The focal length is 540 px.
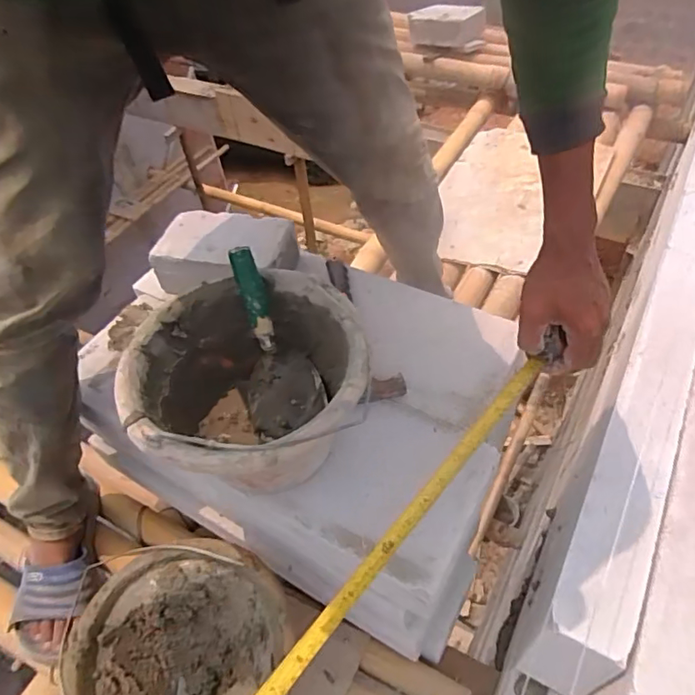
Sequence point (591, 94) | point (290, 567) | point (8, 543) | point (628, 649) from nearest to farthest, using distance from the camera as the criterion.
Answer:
1. point (591, 94)
2. point (628, 649)
3. point (290, 567)
4. point (8, 543)

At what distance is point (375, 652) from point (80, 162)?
694 millimetres

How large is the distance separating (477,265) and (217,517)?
0.844 metres

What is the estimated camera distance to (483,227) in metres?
1.368

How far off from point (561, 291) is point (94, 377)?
2.041 feet

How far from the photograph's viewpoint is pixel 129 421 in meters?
0.505

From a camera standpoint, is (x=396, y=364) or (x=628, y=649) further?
(x=396, y=364)

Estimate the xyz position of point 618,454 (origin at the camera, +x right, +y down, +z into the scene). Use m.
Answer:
(0.306, 0.121, 0.612)

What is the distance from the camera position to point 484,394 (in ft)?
2.282

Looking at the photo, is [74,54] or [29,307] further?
[29,307]

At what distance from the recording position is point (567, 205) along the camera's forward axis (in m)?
0.498

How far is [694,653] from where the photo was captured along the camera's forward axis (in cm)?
48.3

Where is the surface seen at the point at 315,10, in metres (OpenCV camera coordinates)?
(-0.034, -0.354, 0.569)

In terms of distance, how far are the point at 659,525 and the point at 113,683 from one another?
610mm

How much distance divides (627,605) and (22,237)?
656mm

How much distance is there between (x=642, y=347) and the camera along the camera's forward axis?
70.3 cm

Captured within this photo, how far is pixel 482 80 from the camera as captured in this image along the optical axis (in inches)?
70.51

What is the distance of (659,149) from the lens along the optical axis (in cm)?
170.8

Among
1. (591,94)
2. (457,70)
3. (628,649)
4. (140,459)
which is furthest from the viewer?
(457,70)

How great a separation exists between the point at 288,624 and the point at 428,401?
11.83 inches

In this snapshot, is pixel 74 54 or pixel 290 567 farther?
pixel 290 567

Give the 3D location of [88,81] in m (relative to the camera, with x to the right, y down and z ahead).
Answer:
(-0.233, -0.239, 0.487)

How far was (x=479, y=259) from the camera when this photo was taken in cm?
129.7
